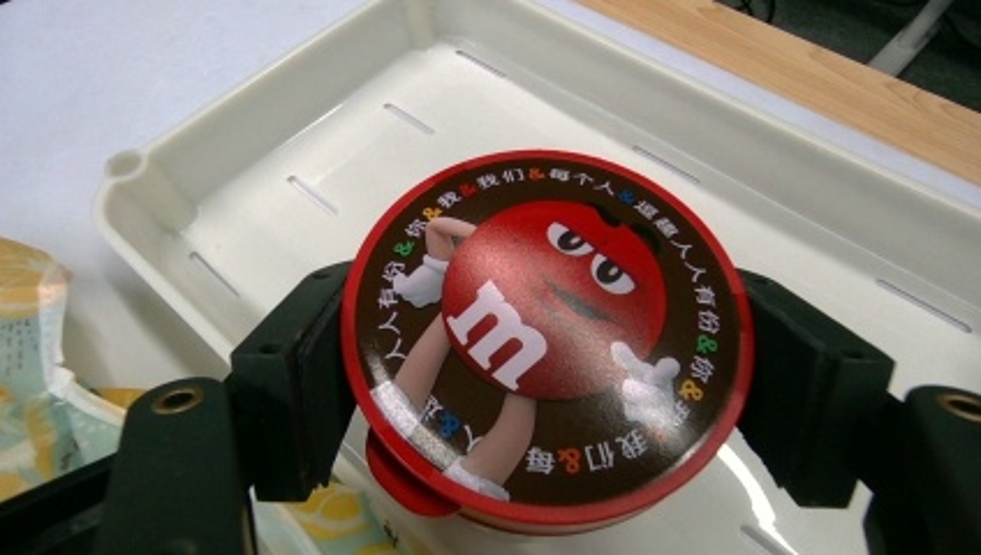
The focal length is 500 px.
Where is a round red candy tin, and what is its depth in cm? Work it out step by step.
Position in the image: (547, 329)
Edges: (343, 342), (750, 342)
Size in pixels = 750 - 343 = 407 px
True size: about 6.7 cm
Depth = focal length * true size / size in pixels = 500 * 6.7 / 407 = 8.2 cm
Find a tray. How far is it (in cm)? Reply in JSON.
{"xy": [440, 82], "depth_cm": 26.7}
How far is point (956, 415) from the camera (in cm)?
6.2
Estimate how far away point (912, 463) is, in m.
0.061
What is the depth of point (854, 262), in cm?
20.6
